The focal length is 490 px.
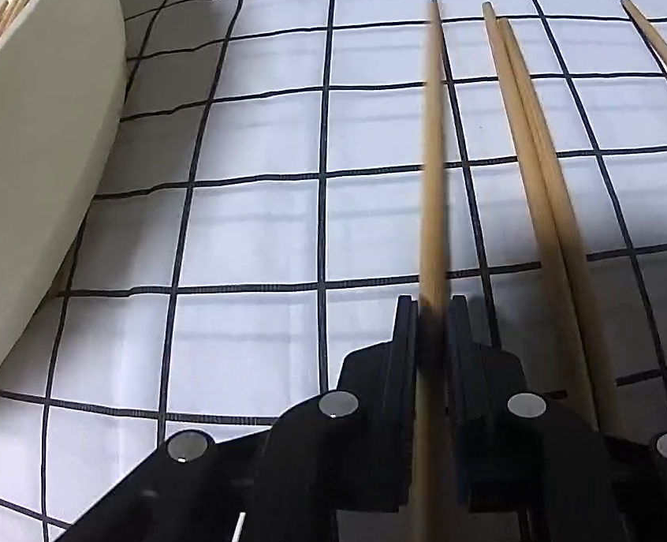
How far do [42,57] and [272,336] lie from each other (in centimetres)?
10.1

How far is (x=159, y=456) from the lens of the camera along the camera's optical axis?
0.075m

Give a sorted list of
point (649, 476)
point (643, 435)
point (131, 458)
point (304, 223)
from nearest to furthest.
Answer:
point (649, 476) < point (643, 435) < point (131, 458) < point (304, 223)

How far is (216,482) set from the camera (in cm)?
7.4

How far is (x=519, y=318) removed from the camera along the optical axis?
12.6cm

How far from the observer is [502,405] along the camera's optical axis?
8.2 centimetres

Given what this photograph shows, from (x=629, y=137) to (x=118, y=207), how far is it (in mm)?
185

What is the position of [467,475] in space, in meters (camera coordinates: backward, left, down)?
(-0.072, -0.020, 0.034)

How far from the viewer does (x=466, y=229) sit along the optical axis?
5.49 inches

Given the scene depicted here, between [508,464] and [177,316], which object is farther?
[177,316]

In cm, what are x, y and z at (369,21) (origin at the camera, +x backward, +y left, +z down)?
(-18.6, -1.2, -10.5)

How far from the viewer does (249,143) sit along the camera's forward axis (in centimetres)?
16.6

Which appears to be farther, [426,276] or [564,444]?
[426,276]

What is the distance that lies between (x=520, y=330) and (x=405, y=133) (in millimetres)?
76

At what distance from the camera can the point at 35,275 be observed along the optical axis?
132 mm

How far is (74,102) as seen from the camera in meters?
0.130

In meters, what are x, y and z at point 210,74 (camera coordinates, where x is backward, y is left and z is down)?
(-0.186, 0.054, -0.078)

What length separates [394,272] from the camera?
0.138 metres

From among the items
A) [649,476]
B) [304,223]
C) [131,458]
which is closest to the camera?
[649,476]

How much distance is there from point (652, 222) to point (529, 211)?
0.042 metres

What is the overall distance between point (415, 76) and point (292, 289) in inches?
3.66

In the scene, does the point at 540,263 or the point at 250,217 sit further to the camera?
the point at 250,217

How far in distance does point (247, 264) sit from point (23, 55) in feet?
0.292
